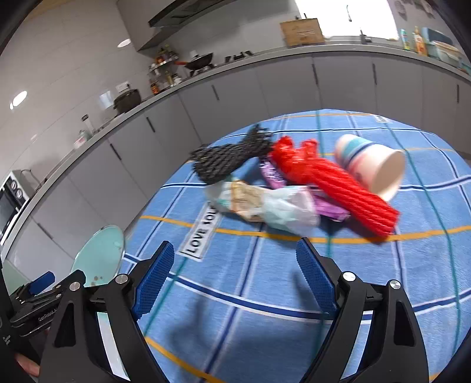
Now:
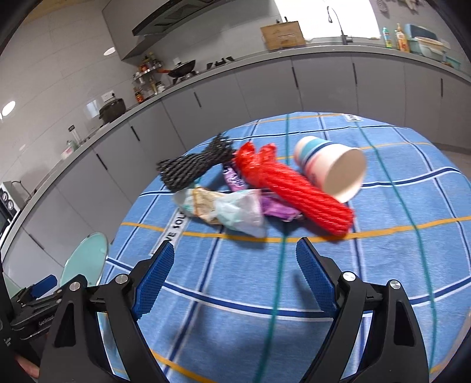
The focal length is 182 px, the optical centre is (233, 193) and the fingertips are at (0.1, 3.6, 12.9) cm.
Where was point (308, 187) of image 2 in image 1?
[358, 187]
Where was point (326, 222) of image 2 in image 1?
[374, 223]
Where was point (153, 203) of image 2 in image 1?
[178, 196]
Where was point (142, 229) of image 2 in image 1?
[167, 223]
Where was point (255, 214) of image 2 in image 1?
[311, 213]
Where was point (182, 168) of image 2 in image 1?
[220, 159]
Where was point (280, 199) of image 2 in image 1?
[327, 197]
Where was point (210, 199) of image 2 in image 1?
[256, 195]
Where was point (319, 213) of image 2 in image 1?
[369, 214]
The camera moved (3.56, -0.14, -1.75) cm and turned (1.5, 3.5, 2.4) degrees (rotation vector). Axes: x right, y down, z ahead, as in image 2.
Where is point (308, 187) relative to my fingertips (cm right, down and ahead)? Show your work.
Same point in image 1: (358, 187)
Lens distortion: too large to triangulate
Estimated depth ≈ 16.8 cm
Right of the camera ≈ 7.4 cm
Down from the camera ≈ -0.6 cm
Offset = (right, down, depth) - fingertips = (7.4, -0.6, 16.8) - (0.1, 3.6, 12.9) = (7.3, -4.2, 3.9) cm
Would the fingertips close on that exact spot? no
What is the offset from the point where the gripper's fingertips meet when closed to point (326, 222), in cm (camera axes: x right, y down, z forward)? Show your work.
Same point in image 1: (374, 223)
Lens distortion: too large to triangulate
Estimated depth ≈ 15.1 cm
Right of the camera ≈ 8.5 cm
Down from the camera ≈ 2.6 cm
Offset = (right, down, depth) - fingertips = (8.5, 2.6, 15.1) - (0.1, 3.6, 12.9) = (8.4, -1.0, 2.2) cm
Would the fingertips close on that exact spot? no
